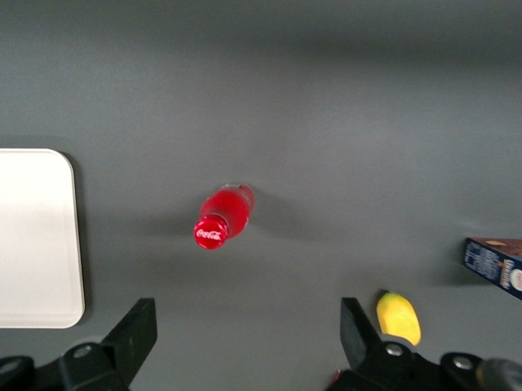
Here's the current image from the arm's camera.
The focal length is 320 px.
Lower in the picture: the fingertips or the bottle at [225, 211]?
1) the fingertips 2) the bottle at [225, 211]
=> 1) the fingertips
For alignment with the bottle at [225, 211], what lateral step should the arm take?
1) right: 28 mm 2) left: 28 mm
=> 2) left: 28 mm
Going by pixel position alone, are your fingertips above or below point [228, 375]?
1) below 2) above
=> 2) above
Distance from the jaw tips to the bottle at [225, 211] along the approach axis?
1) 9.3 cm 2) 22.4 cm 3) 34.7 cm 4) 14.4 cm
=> 4) 14.4 cm
